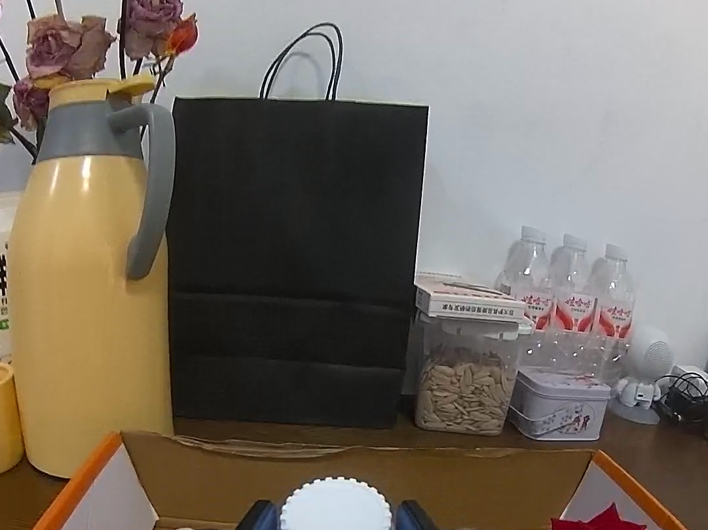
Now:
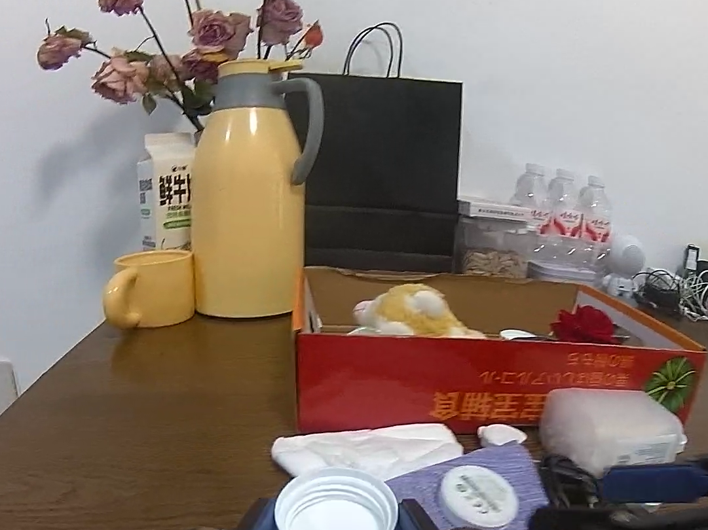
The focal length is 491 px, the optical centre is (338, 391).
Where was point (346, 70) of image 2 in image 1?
[266, 92]
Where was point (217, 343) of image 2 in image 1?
out of view
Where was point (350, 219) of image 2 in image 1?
[252, 314]
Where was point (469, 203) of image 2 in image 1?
[429, 295]
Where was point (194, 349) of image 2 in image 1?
out of view
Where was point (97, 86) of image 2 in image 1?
out of view
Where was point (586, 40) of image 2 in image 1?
[607, 58]
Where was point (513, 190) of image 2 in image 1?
[503, 263]
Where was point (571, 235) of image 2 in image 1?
[579, 329]
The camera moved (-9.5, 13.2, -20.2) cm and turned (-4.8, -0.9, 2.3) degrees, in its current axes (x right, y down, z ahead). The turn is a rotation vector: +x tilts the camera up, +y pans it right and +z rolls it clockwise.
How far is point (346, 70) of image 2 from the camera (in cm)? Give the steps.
Same point in image 1: (266, 92)
Lens distortion: too large to triangulate
Depth by eye ≈ 65.2 cm
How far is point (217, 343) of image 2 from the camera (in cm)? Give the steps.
Same point in image 1: out of view, so can't triangulate
Depth by eye ≈ 48.4 cm
